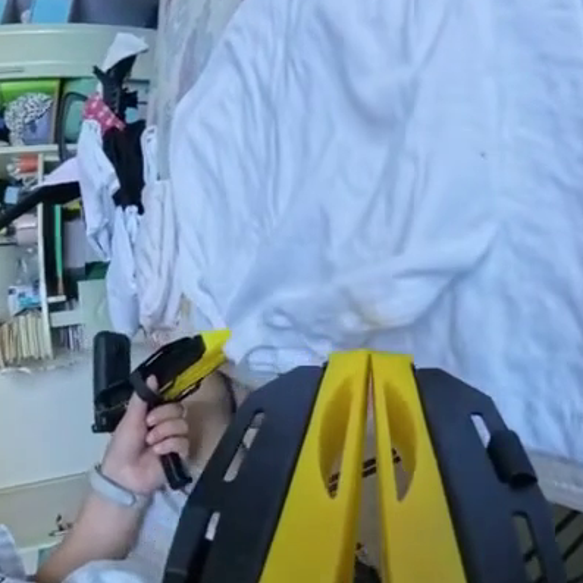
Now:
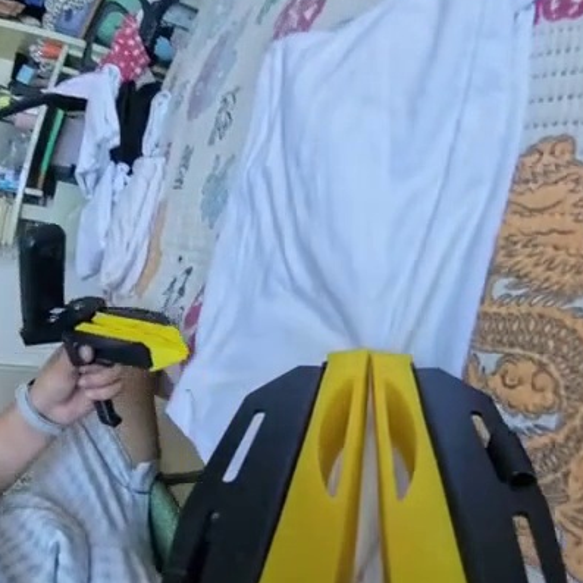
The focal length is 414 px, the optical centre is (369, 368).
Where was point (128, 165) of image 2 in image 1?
[136, 204]
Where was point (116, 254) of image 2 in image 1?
[151, 284]
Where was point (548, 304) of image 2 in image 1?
out of view
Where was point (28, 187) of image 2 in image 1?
[50, 296]
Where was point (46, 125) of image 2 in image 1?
[47, 228]
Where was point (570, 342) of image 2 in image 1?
out of view
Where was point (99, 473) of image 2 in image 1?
hidden
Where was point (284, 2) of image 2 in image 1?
out of view
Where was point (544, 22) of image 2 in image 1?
out of view
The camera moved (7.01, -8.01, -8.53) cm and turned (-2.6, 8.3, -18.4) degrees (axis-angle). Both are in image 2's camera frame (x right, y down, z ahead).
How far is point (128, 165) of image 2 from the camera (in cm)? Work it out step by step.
In image 1: (136, 204)
Lens distortion: too large to triangulate
Estimated depth ~ 70.8 cm
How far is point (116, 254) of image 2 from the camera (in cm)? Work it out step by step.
In image 1: (151, 284)
Lens distortion: too large to triangulate
Estimated depth ~ 63.1 cm
